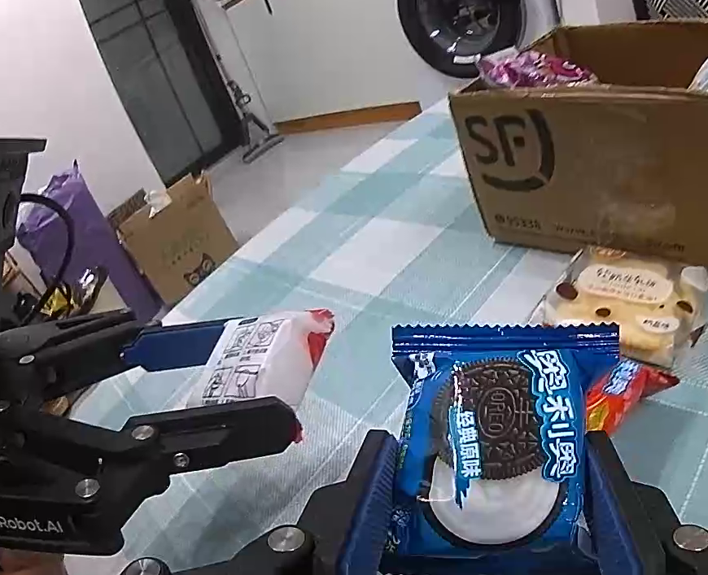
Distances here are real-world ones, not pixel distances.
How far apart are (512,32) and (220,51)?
1.694 metres

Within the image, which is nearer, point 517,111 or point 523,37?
point 517,111

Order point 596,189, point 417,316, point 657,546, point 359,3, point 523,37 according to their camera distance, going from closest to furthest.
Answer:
1. point 657,546
2. point 596,189
3. point 417,316
4. point 523,37
5. point 359,3

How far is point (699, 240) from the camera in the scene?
0.638 ft

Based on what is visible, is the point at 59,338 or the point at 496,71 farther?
the point at 496,71

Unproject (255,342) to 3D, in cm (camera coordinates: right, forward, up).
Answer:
(-3.7, 18.4, -2.0)

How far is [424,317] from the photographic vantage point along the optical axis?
0.283 m

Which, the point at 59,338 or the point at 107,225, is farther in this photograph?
the point at 107,225

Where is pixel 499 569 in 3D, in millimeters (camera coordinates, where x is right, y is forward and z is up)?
(28, 92, -61)

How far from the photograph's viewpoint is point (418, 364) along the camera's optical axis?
0.130 m

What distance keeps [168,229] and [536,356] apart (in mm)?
1520

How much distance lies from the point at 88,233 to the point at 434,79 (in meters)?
1.284

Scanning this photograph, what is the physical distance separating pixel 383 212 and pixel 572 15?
1.294m

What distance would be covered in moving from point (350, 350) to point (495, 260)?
0.338 ft

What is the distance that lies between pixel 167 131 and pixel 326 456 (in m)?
2.578

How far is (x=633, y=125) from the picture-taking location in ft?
0.608

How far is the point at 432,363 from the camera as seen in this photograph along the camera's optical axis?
128mm

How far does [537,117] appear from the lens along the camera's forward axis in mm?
221

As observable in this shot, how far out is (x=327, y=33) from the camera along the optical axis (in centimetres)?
204.4

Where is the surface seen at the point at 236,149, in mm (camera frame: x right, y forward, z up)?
(-691, 2706, 768)

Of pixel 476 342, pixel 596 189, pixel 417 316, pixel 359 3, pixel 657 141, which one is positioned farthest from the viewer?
pixel 359 3

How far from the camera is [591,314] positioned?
0.670 ft

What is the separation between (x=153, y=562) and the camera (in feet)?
0.240
